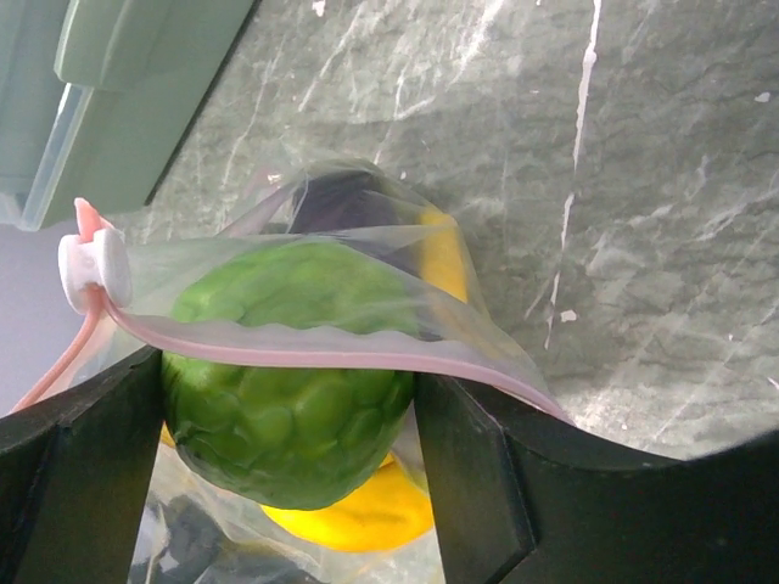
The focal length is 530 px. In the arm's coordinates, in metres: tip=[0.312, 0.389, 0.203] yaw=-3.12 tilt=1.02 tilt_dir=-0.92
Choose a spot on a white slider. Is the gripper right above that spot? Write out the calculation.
White slider: at (93, 269)
Where the gripper would land: (293, 355)
Error right in the picture ≈ -0.007 m
Error up in the picture ≈ 0.027 m
Picture right, in the arm's axes = (cos(yaw), sin(yaw)) = (cos(-3.12), sin(-3.12)) = (-1.000, -0.022)
Picture up, in the arm's axes = (-sin(yaw), cos(yaw)) = (0.022, -1.000)
Move = error right × picture right + error up × picture up = -0.007 × (-1.000, -0.022) + 0.027 × (0.022, -1.000) = (0.008, -0.027) m
Goal = tip + move = (0.312, 0.389) + (0.008, -0.027) = (0.320, 0.362) m
Length of the move = √(0.008² + (-0.027)²) = 0.028 m
Lined up (within 0.02 m)? 0.028 ≥ 0.02, so no
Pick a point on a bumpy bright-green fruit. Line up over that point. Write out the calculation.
Bumpy bright-green fruit: at (292, 426)
Where the gripper would land: (293, 355)
Error right in the picture ≈ 0.020 m
Error up in the picture ≈ -0.009 m
Picture right, in the arm's axes = (cos(yaw), sin(yaw)) = (cos(-3.12), sin(-3.12)) = (-1.000, -0.022)
Picture up, in the arm's axes = (-sin(yaw), cos(yaw)) = (0.022, -1.000)
Move = error right × picture right + error up × picture up = 0.020 × (-1.000, -0.022) + (-0.009) × (0.022, -1.000) = (-0.020, 0.009) m
Goal = tip + move = (0.312, 0.389) + (-0.020, 0.009) = (0.292, 0.398) m
Length of the move = √((-0.020)² + 0.009²) = 0.022 m
Lined up before moving (within 0.02 m)? 0.022 ≥ 0.02, so no
